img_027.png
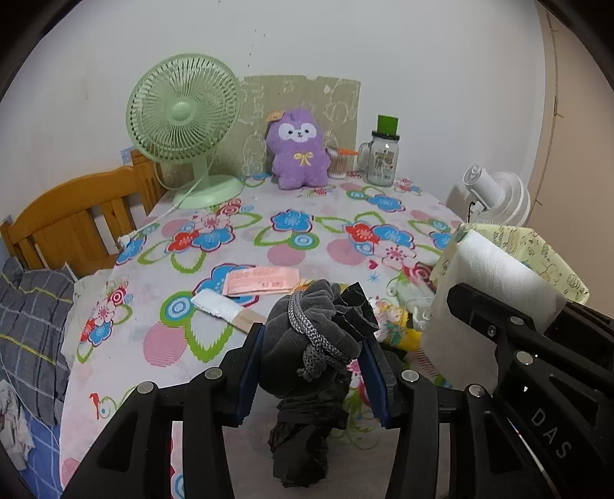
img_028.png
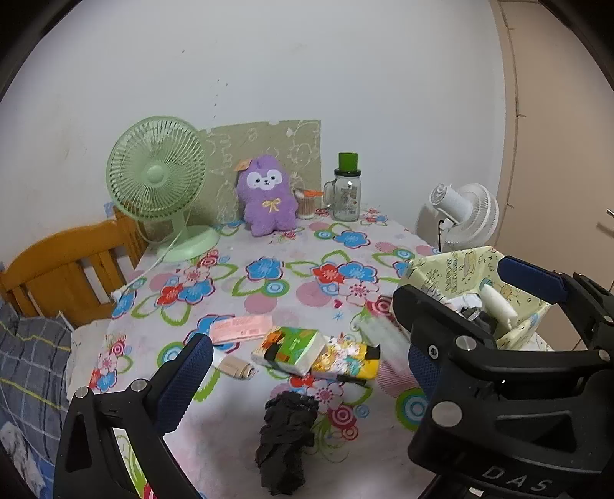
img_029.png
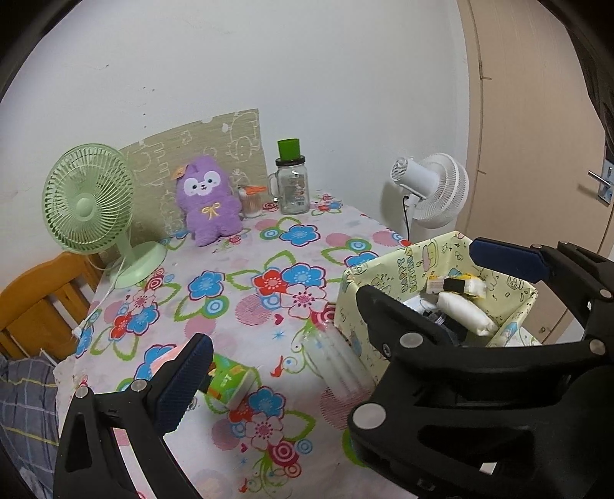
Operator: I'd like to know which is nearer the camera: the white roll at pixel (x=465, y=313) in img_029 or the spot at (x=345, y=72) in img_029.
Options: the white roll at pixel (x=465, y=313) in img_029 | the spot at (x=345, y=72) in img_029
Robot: the white roll at pixel (x=465, y=313) in img_029
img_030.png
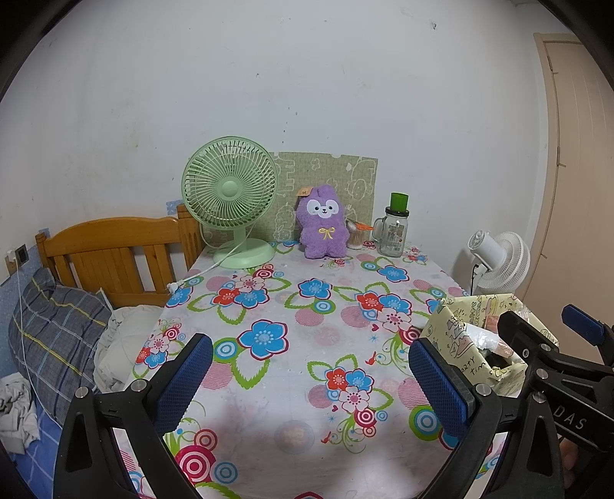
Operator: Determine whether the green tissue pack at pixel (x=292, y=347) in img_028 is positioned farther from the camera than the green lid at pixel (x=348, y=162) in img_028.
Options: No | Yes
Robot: No
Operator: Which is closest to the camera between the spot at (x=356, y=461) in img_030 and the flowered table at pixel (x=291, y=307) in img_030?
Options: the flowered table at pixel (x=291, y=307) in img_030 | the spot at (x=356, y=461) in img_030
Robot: the spot at (x=356, y=461) in img_030
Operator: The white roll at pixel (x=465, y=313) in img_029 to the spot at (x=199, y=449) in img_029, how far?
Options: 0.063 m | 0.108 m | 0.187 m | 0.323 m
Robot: 0.323 m
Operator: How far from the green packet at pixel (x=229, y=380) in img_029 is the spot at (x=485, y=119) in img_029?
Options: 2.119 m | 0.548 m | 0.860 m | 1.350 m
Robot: 1.350 m
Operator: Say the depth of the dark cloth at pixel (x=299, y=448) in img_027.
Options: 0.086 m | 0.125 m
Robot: 0.125 m
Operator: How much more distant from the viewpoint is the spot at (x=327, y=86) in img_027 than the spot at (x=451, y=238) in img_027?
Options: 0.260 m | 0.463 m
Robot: 0.260 m
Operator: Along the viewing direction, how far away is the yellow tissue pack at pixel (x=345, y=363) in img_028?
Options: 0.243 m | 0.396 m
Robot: 0.243 m
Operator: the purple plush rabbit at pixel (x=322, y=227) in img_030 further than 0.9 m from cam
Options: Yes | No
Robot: No
